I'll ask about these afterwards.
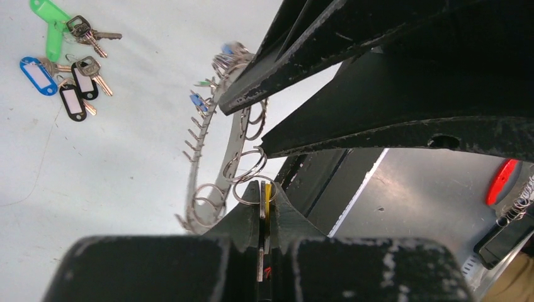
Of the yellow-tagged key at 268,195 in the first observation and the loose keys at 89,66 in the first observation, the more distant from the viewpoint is the loose keys.
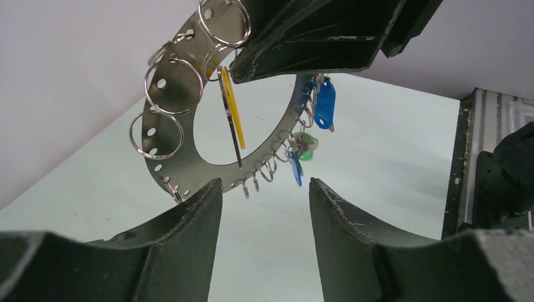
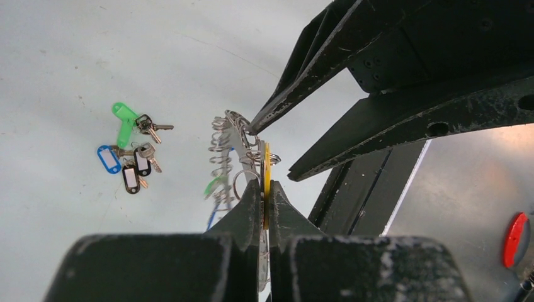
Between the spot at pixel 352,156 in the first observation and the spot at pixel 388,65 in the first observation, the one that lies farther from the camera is the spot at pixel 352,156 in the first observation.
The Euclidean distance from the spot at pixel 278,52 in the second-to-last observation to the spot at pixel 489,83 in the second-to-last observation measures 70 centimeters.
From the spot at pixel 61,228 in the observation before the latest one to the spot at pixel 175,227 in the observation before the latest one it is 52 centimeters.
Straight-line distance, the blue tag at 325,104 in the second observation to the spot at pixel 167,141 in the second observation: 13 centimeters.
